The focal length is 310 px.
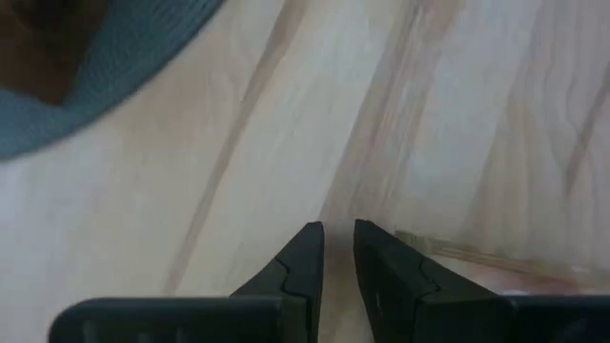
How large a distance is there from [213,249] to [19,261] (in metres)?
0.09

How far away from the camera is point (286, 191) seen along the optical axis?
0.12m

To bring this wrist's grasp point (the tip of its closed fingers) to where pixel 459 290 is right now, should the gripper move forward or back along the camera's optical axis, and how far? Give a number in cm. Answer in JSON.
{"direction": "back", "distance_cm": 5.0}

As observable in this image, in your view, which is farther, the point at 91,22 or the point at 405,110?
the point at 91,22

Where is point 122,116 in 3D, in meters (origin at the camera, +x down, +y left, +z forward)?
(-0.025, 0.081, 0.134)

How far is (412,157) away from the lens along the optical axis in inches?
4.31

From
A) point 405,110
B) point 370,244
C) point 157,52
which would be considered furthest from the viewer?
point 157,52

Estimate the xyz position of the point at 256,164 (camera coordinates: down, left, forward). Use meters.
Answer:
(-0.004, 0.020, 0.121)

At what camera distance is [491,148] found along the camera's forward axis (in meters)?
0.10

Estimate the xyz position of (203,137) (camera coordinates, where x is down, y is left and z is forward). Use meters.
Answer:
(-0.015, 0.043, 0.127)

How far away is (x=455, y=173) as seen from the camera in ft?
0.35

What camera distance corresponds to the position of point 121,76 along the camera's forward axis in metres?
0.13

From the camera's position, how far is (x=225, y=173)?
12.4cm

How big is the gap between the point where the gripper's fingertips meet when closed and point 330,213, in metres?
0.006

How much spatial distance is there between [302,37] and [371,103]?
0.04 metres

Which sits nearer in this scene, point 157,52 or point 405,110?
point 405,110

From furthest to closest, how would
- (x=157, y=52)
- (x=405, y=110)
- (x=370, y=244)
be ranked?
1. (x=157, y=52)
2. (x=405, y=110)
3. (x=370, y=244)

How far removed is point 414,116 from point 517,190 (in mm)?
41

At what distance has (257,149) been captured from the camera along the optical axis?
12.2 centimetres

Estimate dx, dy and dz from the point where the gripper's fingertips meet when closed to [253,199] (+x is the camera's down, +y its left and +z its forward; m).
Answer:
(-0.009, 0.031, 0.010)

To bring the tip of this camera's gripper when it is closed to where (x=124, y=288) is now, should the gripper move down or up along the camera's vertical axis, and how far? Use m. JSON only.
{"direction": "down", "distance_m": 0.026}

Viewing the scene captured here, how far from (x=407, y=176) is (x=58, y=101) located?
0.505 ft

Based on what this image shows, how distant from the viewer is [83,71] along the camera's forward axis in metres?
0.14

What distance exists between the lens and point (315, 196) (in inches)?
4.50

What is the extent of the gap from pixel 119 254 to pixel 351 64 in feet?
0.39

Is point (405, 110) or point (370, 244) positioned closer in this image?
point (370, 244)

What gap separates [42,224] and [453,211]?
16.8 cm
